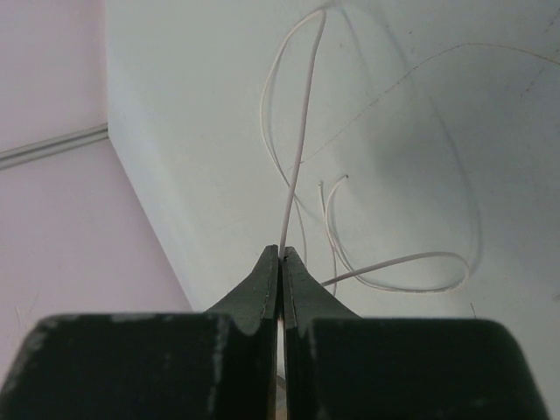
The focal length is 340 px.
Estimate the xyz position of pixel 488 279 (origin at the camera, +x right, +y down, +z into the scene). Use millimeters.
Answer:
(95, 33, 152)

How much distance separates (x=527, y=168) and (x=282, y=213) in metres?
0.182

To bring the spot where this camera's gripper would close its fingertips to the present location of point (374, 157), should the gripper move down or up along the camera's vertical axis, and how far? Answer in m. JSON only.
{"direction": "up", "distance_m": 0.044}

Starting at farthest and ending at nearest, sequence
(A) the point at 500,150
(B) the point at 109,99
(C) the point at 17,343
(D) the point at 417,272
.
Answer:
1. (C) the point at 17,343
2. (B) the point at 109,99
3. (D) the point at 417,272
4. (A) the point at 500,150

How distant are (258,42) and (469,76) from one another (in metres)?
0.139

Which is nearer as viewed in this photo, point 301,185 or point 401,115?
point 401,115

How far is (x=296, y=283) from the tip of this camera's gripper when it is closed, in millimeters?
53

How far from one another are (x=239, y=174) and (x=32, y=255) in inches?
28.58

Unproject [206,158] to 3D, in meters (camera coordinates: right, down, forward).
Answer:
(-0.080, -0.053, 0.370)

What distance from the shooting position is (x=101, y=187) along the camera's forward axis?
2.867 ft

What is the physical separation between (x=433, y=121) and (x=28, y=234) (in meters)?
0.922

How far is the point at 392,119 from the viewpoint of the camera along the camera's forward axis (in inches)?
6.33

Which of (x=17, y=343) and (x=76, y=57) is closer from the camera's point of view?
(x=76, y=57)

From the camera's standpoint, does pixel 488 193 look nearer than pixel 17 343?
Yes

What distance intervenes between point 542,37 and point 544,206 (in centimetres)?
5.8

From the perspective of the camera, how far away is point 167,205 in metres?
0.611

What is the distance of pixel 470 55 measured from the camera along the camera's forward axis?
4.86 inches

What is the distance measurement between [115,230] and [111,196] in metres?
0.090

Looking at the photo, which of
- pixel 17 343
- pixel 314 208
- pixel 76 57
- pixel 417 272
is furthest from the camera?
pixel 17 343

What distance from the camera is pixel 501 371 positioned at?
2.9 centimetres

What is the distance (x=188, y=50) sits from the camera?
0.999 feet

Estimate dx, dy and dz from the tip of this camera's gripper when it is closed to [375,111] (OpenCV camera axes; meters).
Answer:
(0.048, -0.064, 0.017)

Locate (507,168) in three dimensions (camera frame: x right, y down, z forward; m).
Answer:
(0.087, -0.015, 0.128)

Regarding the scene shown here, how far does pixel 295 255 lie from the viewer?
12.7 centimetres

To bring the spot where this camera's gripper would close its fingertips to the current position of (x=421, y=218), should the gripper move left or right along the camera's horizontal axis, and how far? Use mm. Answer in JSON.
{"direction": "right", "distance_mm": 72}

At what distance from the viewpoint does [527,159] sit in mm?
121

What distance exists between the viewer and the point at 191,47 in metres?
0.298
